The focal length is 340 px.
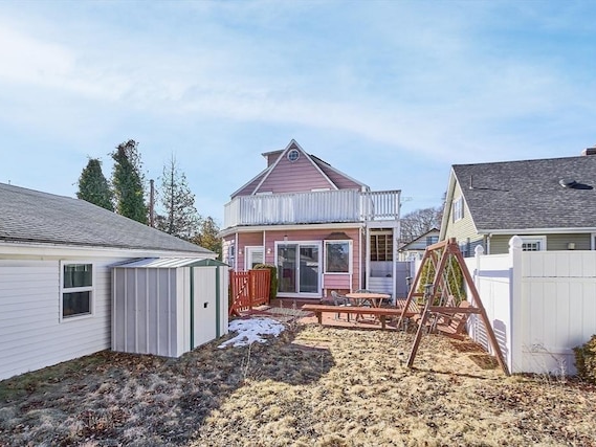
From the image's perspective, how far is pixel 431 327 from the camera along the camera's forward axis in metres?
8.36

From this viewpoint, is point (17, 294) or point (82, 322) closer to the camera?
point (17, 294)

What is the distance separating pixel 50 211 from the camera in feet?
26.7

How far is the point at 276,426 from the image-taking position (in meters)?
3.83

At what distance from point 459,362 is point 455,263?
20.0 ft

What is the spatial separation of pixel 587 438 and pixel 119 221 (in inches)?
460

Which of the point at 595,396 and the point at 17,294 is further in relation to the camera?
the point at 17,294

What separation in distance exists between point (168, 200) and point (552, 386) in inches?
985

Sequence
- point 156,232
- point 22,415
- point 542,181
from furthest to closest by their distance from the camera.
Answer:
point 542,181 > point 156,232 > point 22,415

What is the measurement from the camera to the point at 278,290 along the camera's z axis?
1402 cm

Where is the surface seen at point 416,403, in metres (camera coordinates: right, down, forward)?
(1.52, 2.32, 4.40)

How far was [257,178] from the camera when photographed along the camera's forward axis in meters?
17.8

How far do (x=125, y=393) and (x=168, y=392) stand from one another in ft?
1.97

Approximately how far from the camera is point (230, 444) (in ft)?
11.5

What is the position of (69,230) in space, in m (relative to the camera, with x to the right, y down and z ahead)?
(-4.67, 0.15, 6.96)

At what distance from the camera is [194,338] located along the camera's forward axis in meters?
7.23

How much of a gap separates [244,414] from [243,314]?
6.89 m

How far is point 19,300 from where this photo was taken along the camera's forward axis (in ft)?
18.4

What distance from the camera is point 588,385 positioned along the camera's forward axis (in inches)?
191

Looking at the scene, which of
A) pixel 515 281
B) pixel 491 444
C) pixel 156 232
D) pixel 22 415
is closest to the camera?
pixel 491 444

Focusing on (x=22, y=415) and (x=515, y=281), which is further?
(x=515, y=281)

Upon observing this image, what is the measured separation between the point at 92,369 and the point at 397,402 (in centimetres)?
519

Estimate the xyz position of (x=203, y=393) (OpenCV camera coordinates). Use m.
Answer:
(-1.36, 2.44, 4.89)
